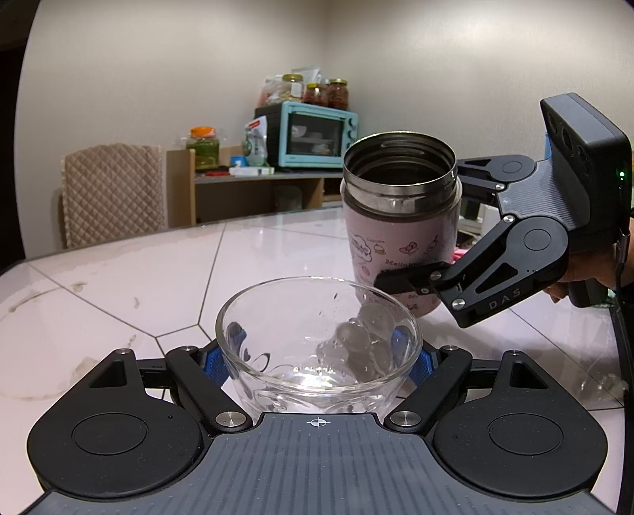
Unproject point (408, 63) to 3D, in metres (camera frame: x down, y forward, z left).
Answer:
(-0.897, 1.097, -0.411)

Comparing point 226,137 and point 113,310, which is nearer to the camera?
point 113,310

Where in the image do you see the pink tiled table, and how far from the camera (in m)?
[119,285], 0.300 m

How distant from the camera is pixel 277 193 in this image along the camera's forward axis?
1.378 meters

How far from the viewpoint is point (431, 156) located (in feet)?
0.606

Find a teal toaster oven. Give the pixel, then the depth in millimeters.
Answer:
(313, 135), 1269 millimeters

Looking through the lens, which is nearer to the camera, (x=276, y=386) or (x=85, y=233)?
(x=276, y=386)

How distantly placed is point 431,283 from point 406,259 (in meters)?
0.023

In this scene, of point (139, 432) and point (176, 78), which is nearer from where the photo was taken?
point (139, 432)

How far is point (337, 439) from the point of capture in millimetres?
56

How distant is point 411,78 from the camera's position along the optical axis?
1.109 m

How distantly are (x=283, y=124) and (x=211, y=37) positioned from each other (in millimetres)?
603

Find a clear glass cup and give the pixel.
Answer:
(317, 349)

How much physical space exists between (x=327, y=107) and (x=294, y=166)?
1.131ft

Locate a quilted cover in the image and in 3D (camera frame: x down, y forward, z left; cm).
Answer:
(113, 194), at (-24.1, 88.6, 75.8)

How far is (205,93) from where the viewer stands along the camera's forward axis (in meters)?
1.126

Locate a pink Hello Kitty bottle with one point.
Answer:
(400,222)

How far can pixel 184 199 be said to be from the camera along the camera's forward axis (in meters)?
0.967

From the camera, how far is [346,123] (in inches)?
51.53

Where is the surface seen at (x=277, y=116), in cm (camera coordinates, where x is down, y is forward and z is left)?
(-59.7, 112.8, 16.9)

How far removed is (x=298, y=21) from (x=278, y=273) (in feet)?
5.259

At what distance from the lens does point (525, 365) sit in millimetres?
75
